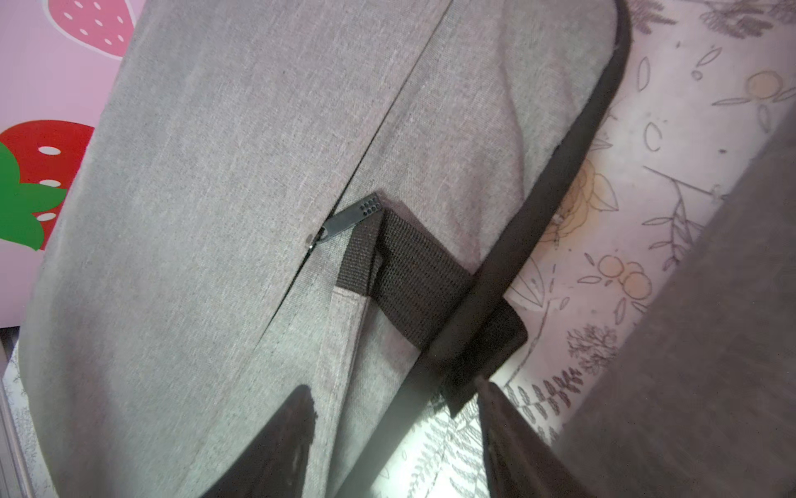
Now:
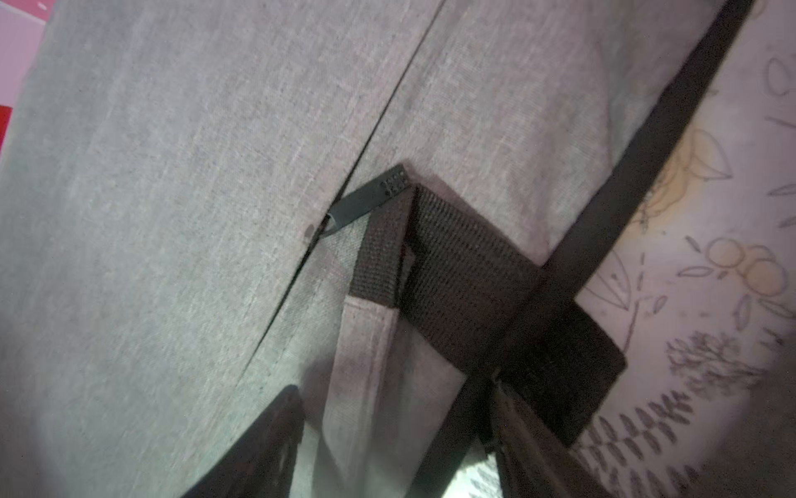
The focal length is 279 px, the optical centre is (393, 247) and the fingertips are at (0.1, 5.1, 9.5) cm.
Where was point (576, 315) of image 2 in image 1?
[501, 311]
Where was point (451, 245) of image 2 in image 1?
[408, 252]
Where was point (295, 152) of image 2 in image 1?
[302, 181]
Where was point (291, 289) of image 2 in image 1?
[295, 280]
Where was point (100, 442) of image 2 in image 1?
[153, 390]
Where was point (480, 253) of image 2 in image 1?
[427, 259]
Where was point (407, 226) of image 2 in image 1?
[377, 238]
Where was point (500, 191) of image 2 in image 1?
[441, 216]
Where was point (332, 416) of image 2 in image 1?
[321, 372]
